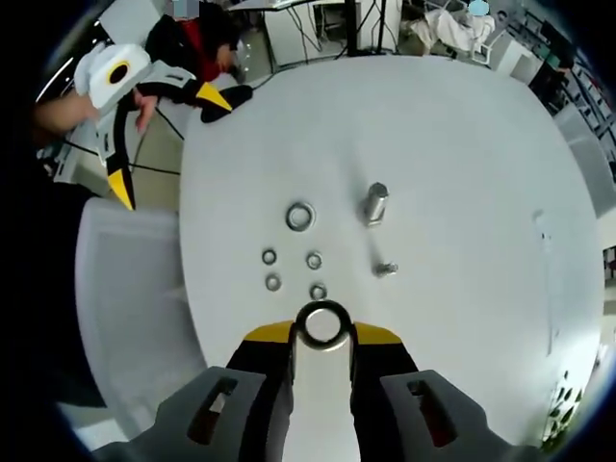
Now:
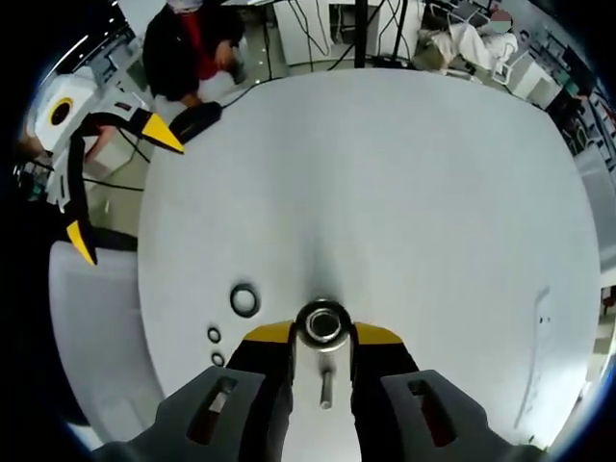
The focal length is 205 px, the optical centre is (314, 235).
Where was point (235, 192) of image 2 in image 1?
[278, 145]
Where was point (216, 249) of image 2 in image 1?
[266, 186]
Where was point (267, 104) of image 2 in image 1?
[290, 86]
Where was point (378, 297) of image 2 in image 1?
[405, 205]
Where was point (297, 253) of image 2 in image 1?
[338, 178]
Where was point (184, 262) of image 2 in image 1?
[234, 203]
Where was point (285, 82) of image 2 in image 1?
[298, 70]
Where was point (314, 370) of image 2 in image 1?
[365, 273]
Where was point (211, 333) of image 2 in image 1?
[265, 259]
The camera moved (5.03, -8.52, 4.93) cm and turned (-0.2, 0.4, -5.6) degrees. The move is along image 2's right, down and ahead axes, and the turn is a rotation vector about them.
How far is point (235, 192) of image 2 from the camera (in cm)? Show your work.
In image 1: (278, 145)
Lens distortion: too large to triangulate
Depth ≈ 21.8 cm
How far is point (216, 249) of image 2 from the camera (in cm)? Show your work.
In image 1: (266, 186)
Lens distortion: too large to triangulate
Depth ≈ 20.5 cm
